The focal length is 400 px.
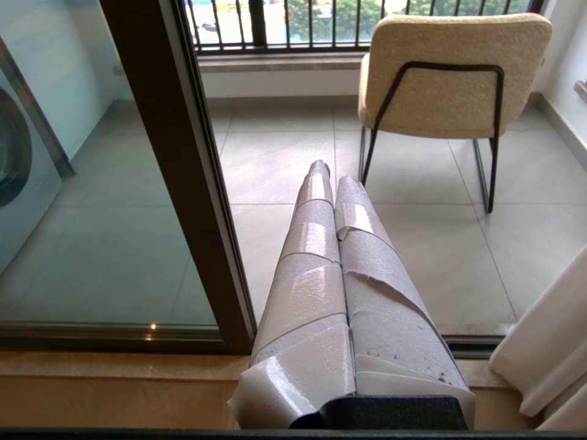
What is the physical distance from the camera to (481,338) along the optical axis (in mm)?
1118

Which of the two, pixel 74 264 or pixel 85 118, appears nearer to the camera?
pixel 85 118

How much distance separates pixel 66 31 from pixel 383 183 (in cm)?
134.8

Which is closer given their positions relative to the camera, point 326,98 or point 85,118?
point 85,118

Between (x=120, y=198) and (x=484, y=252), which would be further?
(x=484, y=252)

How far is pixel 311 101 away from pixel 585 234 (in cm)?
140.1

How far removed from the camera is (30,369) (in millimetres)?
1159

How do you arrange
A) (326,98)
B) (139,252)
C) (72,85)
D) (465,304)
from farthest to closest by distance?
1. (326,98)
2. (465,304)
3. (139,252)
4. (72,85)

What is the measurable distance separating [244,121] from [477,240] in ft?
4.134

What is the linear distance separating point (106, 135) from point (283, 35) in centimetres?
160.6

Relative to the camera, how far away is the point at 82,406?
1.097 meters

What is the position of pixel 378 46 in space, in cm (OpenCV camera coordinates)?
(24.1, -49.4, 113.1)

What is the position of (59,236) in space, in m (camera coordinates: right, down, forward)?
(-0.499, 0.035, 0.847)

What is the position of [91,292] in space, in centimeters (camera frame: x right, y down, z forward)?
(-51.2, 18.4, 100.4)

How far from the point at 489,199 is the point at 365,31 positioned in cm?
106.2

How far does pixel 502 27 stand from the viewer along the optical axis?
97.2 cm

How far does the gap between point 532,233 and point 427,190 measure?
1.368 feet

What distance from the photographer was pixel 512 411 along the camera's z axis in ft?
3.270

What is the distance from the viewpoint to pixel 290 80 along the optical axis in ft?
6.850

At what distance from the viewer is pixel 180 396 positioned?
3.671 ft

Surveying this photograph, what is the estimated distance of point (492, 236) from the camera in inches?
57.06

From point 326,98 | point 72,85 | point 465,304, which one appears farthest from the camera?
point 326,98

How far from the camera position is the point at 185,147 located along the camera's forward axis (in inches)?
25.15
